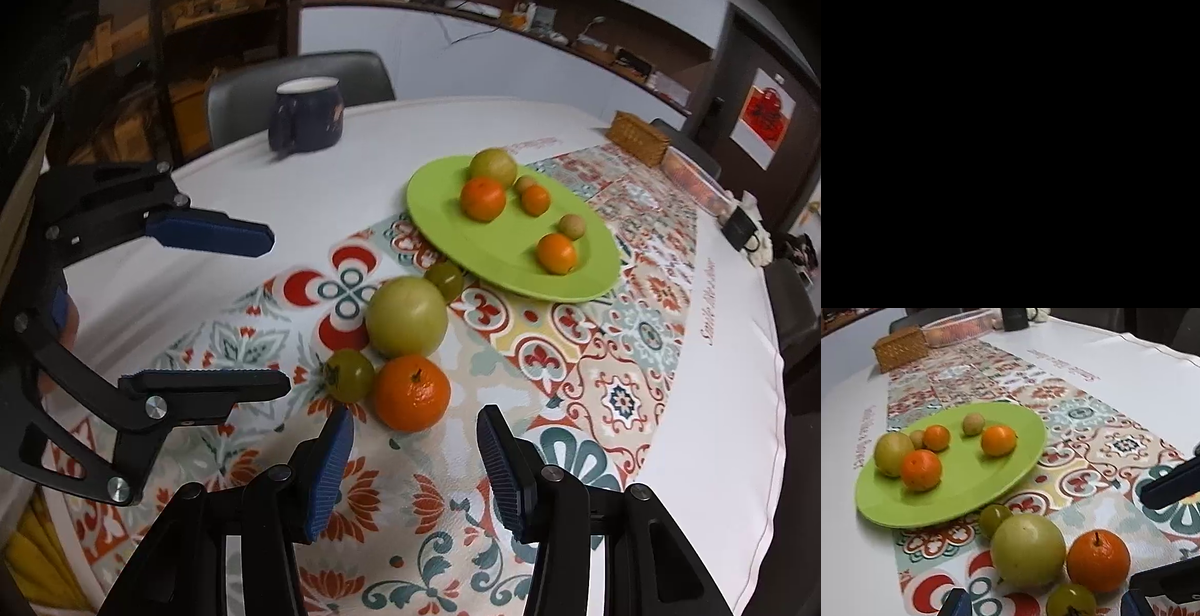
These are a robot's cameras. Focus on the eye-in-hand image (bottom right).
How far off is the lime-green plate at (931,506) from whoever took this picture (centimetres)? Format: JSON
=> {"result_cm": 26.3}
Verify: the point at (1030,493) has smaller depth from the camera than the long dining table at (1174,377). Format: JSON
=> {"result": true}
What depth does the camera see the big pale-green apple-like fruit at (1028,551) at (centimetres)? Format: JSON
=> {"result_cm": 17.2}
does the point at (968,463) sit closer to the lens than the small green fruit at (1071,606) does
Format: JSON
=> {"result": false}
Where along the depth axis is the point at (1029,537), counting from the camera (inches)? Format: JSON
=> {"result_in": 6.9}
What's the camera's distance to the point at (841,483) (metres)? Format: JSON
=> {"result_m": 0.371}
